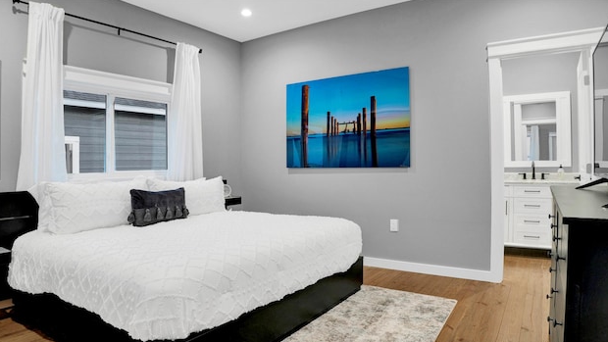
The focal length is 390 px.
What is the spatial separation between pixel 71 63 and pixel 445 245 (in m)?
3.80

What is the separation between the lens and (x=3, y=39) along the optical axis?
3.01 meters

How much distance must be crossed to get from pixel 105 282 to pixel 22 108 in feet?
6.53

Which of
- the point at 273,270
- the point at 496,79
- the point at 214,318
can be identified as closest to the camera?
the point at 214,318

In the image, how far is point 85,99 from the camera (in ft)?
11.9

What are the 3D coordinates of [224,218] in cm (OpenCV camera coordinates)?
(-70, 41, 338)

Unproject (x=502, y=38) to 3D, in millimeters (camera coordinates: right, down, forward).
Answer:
(1755, -1170, 3391)

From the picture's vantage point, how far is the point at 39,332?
2.48 m

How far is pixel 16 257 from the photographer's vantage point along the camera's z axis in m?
2.67

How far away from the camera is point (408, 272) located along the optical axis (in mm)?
3833

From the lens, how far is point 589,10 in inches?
120

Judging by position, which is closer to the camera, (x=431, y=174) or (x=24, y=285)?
(x=24, y=285)

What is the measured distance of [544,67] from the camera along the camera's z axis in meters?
4.86

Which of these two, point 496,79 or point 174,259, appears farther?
point 496,79

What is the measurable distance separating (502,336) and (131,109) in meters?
3.82

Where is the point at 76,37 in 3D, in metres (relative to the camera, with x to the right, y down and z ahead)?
(-2.01, -1.18, 3.44)

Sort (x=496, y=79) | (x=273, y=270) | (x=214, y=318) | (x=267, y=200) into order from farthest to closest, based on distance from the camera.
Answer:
(x=267, y=200), (x=496, y=79), (x=273, y=270), (x=214, y=318)

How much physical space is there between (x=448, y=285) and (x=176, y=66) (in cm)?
352

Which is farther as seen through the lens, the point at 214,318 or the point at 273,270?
the point at 273,270

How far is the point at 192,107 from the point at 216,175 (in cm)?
92

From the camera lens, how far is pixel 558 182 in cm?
448

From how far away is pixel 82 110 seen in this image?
3619mm

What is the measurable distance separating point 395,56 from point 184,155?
2.46 meters
